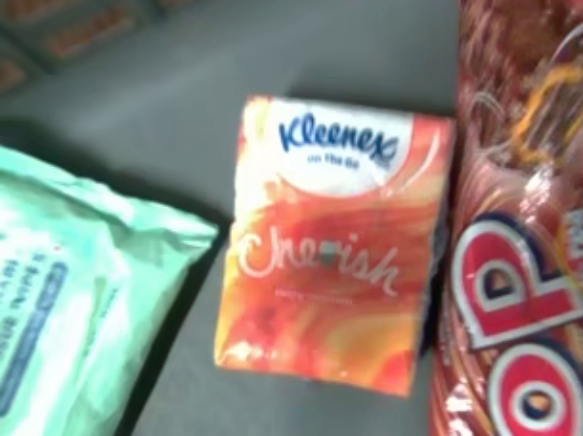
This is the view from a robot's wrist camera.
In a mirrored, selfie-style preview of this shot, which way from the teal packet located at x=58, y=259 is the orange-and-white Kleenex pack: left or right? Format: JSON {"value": "left"}
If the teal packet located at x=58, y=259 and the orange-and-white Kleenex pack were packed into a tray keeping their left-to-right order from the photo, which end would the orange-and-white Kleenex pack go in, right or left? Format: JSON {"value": "right"}
